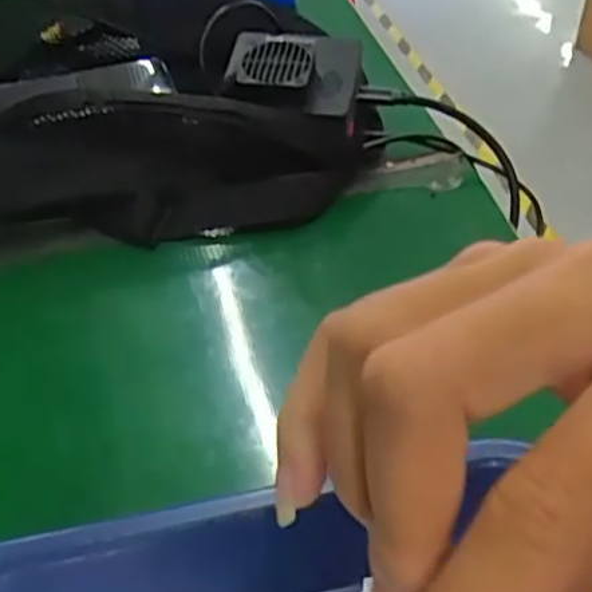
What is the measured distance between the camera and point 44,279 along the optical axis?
1.404 ft

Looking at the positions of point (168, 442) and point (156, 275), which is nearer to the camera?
point (168, 442)

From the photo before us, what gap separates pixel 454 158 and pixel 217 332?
0.631 feet

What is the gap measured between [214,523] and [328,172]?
24.2cm

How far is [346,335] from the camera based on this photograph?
0.479 ft

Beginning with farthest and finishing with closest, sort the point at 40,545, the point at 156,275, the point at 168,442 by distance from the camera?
the point at 156,275
the point at 168,442
the point at 40,545

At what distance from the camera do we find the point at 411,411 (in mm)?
128

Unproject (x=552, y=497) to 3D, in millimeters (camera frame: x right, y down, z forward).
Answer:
(41, 33, 125)

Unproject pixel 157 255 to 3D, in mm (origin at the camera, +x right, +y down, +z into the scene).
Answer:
(-78, -23, 435)

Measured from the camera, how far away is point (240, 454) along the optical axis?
33.6 centimetres

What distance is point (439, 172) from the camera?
474 mm

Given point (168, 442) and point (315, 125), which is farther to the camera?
point (315, 125)

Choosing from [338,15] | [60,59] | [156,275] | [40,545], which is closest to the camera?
[40,545]

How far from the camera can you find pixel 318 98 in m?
0.445

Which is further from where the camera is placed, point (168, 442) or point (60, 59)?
point (60, 59)

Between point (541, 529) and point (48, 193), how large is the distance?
1.229 feet

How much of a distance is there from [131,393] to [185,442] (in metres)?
0.038

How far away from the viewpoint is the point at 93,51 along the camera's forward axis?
1.899 feet

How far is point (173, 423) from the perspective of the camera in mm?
348

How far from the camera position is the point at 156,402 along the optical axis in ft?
1.167

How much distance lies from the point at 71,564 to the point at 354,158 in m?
0.291

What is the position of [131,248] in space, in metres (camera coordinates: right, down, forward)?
(-0.094, -0.027, 0.440)

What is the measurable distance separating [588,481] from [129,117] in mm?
358
